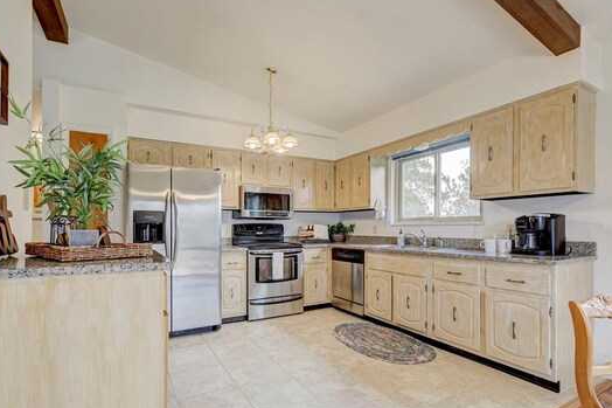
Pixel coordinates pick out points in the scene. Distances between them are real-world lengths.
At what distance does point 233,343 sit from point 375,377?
56.5 inches

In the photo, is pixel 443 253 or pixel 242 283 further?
pixel 242 283

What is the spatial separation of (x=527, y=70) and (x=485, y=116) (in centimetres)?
45

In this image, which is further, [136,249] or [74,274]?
[136,249]

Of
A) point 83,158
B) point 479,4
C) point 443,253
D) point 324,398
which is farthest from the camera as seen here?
point 443,253

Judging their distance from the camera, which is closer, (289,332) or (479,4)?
(479,4)

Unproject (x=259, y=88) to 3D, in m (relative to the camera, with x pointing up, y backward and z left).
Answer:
(1.50, -4.24, 0.62)

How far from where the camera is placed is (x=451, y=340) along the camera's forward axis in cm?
293

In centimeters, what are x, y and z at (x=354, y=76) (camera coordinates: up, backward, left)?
(141, -369, -53)

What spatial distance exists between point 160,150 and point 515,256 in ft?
12.6

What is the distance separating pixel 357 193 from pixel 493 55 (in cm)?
225

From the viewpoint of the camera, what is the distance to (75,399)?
0.99 metres

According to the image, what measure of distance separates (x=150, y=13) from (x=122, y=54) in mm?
889

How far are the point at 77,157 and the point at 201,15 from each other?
242 centimetres

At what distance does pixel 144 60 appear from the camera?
3.88 m

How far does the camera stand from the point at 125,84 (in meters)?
3.73

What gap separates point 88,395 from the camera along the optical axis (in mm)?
1015

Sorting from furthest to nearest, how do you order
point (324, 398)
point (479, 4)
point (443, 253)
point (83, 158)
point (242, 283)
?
point (242, 283), point (443, 253), point (479, 4), point (324, 398), point (83, 158)

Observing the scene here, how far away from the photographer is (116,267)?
1.05m

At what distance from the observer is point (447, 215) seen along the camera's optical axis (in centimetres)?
386

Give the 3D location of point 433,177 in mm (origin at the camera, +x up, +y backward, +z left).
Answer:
(320, -4092, -1570)

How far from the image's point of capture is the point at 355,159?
4.80 meters

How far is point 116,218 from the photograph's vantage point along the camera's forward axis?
3.35 meters
